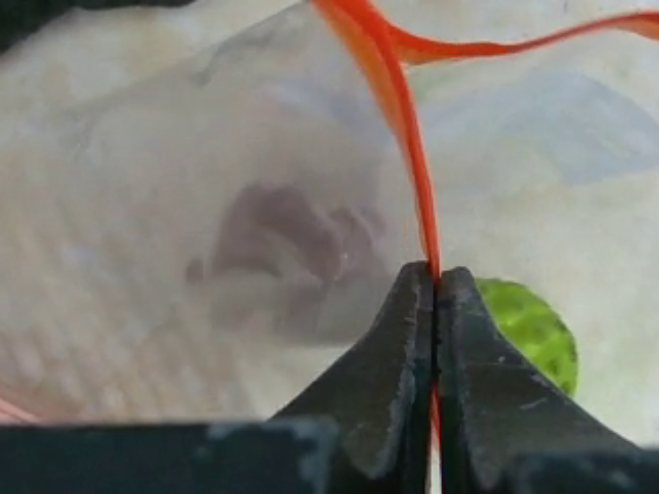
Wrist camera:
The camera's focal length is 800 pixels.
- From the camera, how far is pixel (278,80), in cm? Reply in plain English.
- Measured from the camera, pixel (278,80) is 44.3 centimetres away.
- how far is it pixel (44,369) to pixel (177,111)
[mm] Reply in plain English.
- A string stretched from pixel (44,369) to pixel (177,111) would measure 144 millimetres.
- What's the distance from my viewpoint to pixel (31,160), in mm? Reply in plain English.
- Pixel (31,160) appears at a camera distance of 420 millimetres.
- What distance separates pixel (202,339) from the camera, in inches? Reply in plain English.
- Along the camera's viewing axis, pixel (202,339) is 16.7 inches out.
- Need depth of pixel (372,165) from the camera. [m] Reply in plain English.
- Seen from the camera, pixel (372,165) lies at a depth of 0.447 metres.
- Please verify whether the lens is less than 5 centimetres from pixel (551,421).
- no
